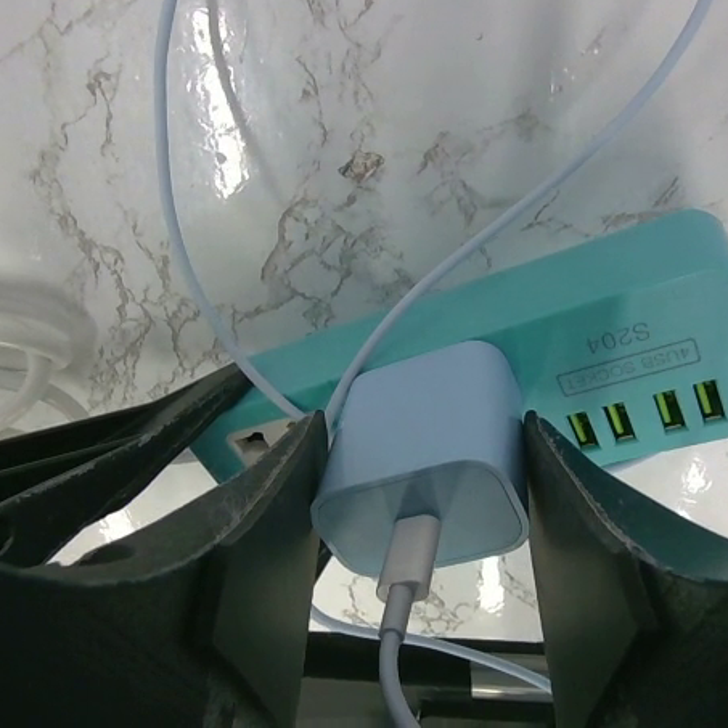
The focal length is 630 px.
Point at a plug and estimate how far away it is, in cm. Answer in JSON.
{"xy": [428, 445], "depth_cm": 12.7}
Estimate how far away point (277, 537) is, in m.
0.095
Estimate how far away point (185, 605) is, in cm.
6.1
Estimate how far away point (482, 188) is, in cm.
19.3
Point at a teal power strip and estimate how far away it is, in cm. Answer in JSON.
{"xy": [629, 333], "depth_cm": 14.8}
